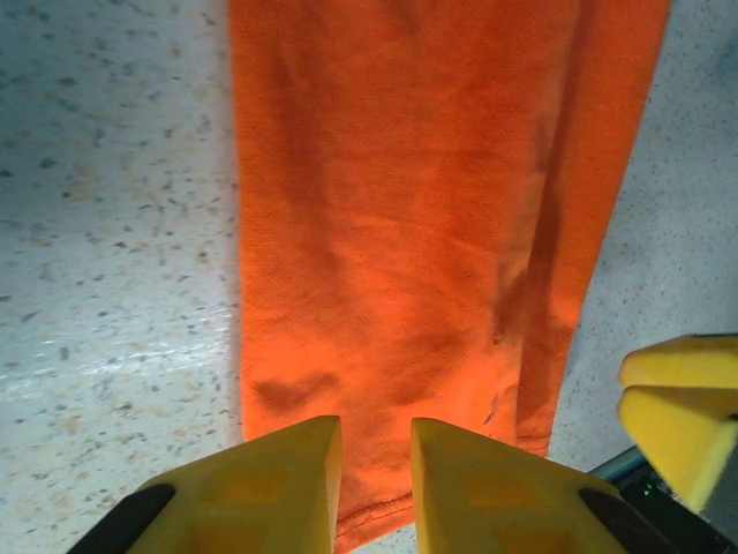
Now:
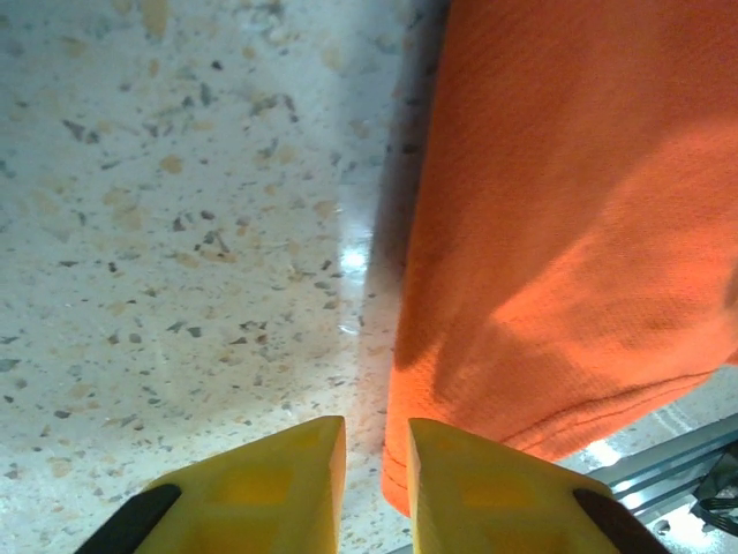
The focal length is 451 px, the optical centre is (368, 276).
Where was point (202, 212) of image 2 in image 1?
[100, 490]
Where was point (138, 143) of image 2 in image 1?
[66, 472]
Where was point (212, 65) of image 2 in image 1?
[100, 434]
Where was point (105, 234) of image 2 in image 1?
[50, 514]
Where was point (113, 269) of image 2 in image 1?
[54, 528]
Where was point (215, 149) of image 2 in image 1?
[104, 463]
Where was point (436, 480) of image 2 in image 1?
on the gripper
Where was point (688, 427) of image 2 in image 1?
hidden
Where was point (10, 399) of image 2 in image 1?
out of view
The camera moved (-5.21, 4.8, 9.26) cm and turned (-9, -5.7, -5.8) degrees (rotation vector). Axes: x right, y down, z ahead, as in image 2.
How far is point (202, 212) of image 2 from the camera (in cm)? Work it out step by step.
Match in image 1: (100, 490)
Lens distortion: small
Without the rotation = (100, 490) rotated by (9, 5.7, 5.8) degrees = (155, 378)
Disparity in y = 378 - 212 = 166 px
Pixels from centre = 378 - 276 = 102 px
Depth = (focal length · move down - pixels from centre · move ahead) / disparity = (451 · 4.8 - 102 · 9.26) / 166 = (2164.8 - 944.52) / 166 = 1220.28 / 166 = 7.4 cm
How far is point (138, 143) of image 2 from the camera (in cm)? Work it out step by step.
Match in image 1: (66, 472)
Lens distortion: small
Without the rotation = (66, 472) rotated by (9, 5.7, 5.8) degrees = (126, 358)
Disparity in y = 358 - 143 = 215 px
Pixels from centre = 358 - 276 = 82 px
Depth = (focal length · move down - pixels from centre · move ahead) / disparity = (451 · 4.8 - 82 · 9.26) / 215 = (2164.8 - 759.32) / 215 = 1405.48 / 215 = 6.5 cm
